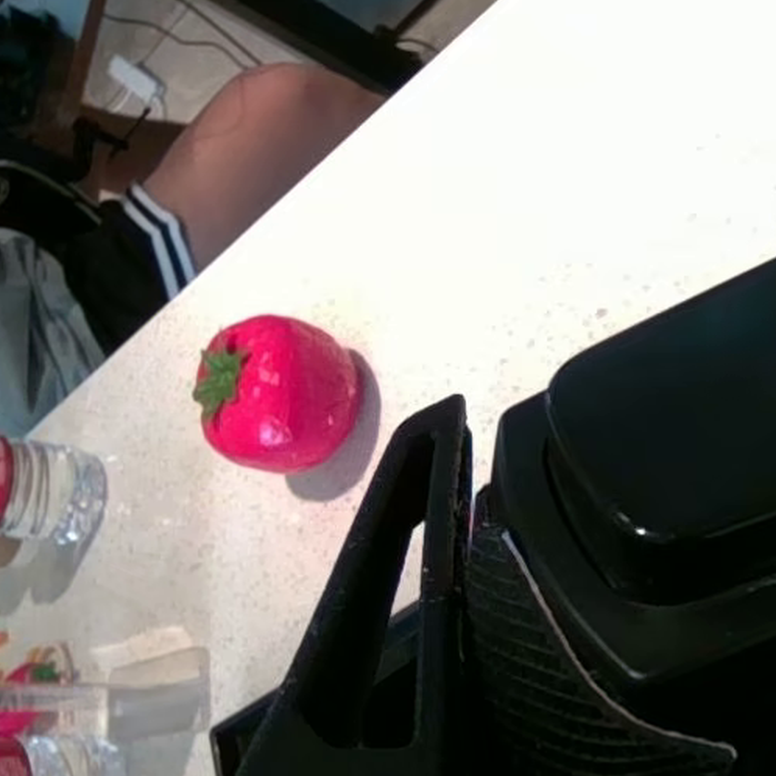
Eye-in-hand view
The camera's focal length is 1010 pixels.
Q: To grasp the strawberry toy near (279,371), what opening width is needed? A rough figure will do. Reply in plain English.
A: Edge to edge, the strawberry toy near (279,371) spans 8 centimeters.
